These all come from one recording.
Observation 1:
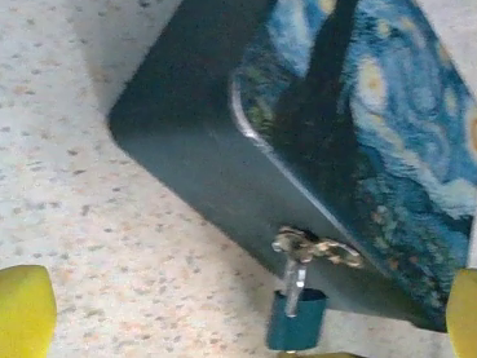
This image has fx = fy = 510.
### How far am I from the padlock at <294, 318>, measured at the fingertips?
about 0.132m

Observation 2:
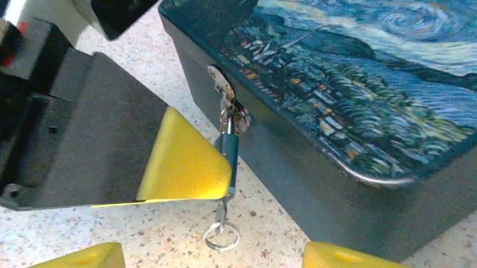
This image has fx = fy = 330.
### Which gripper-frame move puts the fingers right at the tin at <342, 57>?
0.049m right; 0.044m up; 0.057m forward

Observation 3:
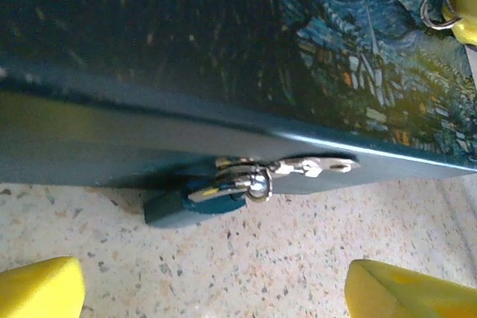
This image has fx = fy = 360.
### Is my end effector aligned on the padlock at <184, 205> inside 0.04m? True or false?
true

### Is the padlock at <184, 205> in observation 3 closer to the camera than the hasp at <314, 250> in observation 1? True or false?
true

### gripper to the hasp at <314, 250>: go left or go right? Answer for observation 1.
right

